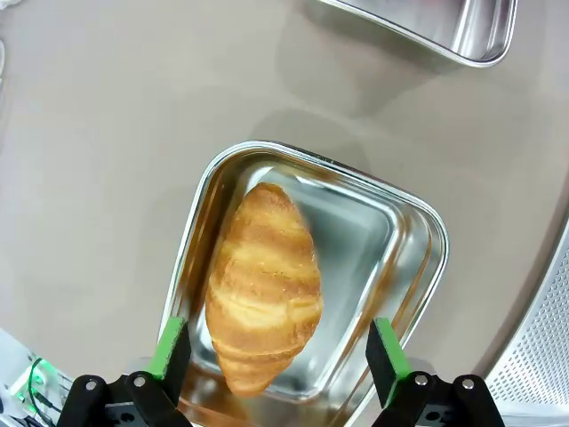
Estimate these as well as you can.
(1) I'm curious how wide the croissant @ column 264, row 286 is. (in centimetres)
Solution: 6.8
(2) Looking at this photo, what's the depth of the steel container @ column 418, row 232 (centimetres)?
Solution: 18.0
